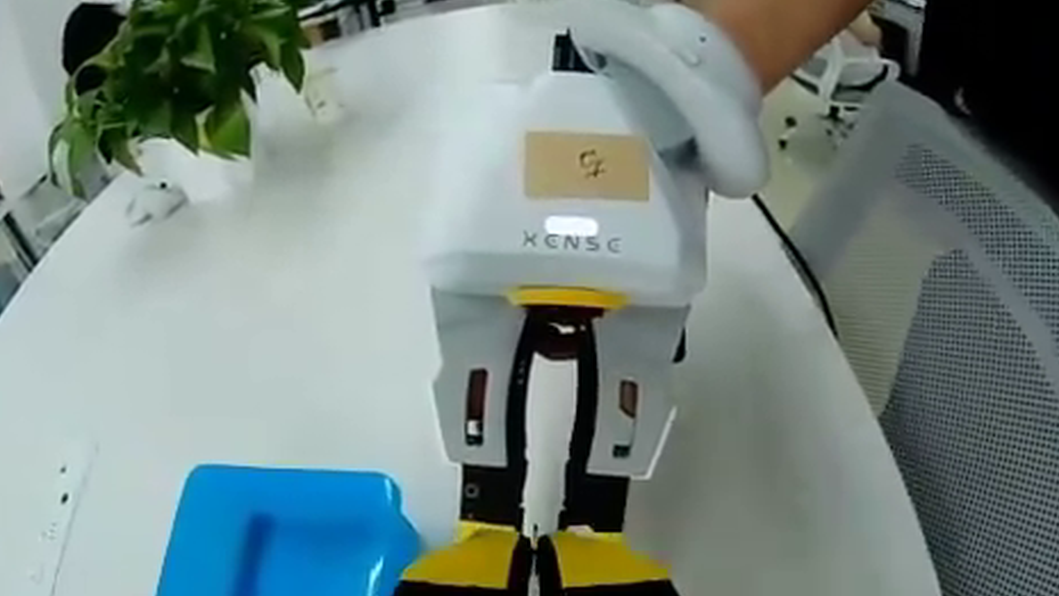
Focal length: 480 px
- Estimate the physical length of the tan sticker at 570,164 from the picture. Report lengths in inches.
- 1.0 in
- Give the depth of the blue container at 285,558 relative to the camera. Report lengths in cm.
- 20.9 cm
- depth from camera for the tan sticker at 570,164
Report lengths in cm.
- 9.3 cm
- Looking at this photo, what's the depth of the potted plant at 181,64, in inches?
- 14.4 in
